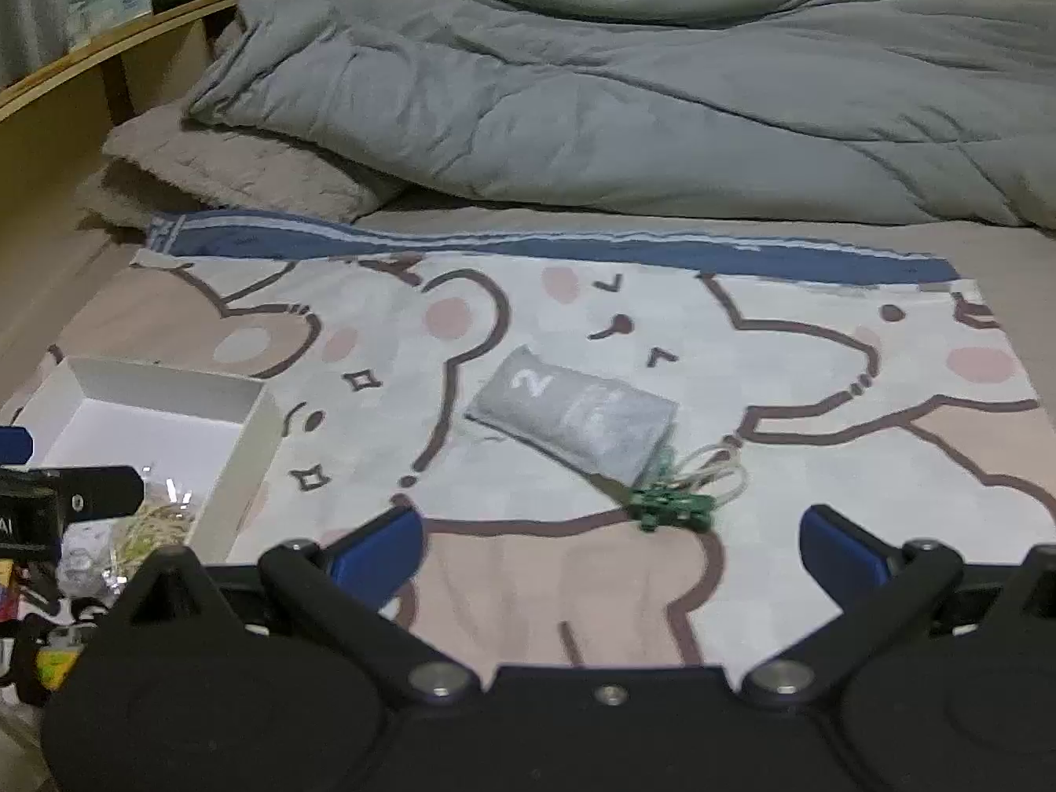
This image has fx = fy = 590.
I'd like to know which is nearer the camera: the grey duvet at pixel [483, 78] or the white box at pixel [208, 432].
white box
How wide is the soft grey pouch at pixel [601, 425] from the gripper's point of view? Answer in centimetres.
6
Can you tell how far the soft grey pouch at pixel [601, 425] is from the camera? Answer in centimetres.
38
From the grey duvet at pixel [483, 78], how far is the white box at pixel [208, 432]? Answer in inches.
21
